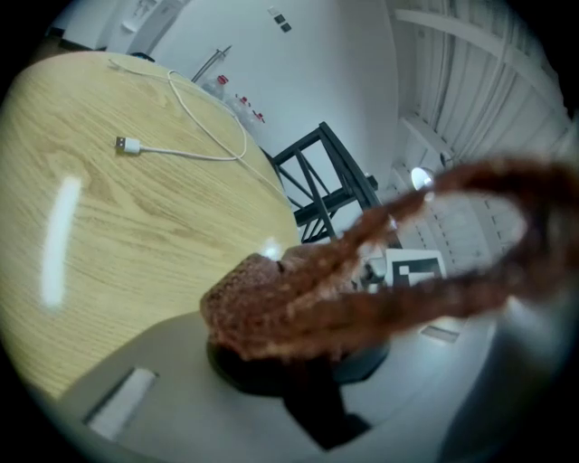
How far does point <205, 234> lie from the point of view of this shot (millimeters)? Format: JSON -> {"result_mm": 129}
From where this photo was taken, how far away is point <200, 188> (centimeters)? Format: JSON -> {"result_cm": 14.3}
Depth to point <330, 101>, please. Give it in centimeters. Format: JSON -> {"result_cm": 127.2}
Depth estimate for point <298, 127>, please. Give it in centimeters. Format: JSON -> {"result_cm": 154.7}
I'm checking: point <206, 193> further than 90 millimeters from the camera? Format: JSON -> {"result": true}
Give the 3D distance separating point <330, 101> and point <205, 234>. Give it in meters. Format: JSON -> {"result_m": 1.989}
